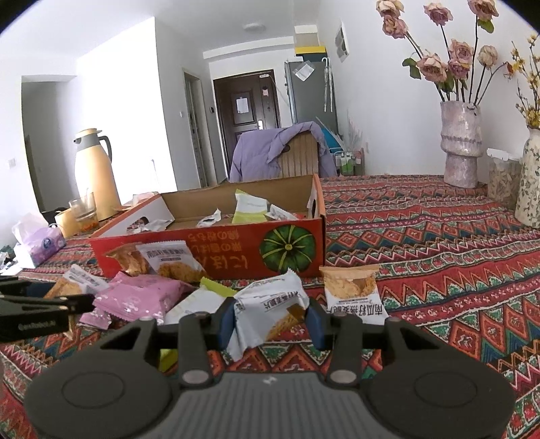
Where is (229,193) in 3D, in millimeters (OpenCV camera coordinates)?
(-80, -98, 478)

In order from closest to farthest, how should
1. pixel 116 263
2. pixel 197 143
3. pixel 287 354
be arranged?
pixel 287 354
pixel 116 263
pixel 197 143

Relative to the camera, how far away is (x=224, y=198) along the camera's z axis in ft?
1.58

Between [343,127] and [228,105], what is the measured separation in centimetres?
279.9

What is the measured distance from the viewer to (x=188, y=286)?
26.1cm

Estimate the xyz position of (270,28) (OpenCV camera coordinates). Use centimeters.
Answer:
(-0.8, -342.1, 289.2)

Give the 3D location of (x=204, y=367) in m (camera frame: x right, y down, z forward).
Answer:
(-0.018, 0.033, 0.060)

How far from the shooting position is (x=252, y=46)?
11.302 ft

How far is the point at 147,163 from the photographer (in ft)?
8.73

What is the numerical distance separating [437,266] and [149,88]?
3168 millimetres

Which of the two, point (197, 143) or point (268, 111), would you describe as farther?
point (268, 111)

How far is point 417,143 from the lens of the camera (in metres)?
0.98

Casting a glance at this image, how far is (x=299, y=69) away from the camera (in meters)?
2.51

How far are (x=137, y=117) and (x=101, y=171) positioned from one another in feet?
7.92

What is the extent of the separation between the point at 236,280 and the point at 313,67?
315.5 centimetres

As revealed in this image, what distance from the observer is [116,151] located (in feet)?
8.47

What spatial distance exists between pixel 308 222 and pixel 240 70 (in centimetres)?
493.9

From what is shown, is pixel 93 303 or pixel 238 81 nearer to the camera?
pixel 93 303

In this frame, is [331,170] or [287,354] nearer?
[287,354]

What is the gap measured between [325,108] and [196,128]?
202.7cm

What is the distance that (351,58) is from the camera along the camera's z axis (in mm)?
1611

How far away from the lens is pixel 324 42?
2.40 m

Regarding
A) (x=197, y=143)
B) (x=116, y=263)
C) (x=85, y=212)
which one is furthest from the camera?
(x=197, y=143)
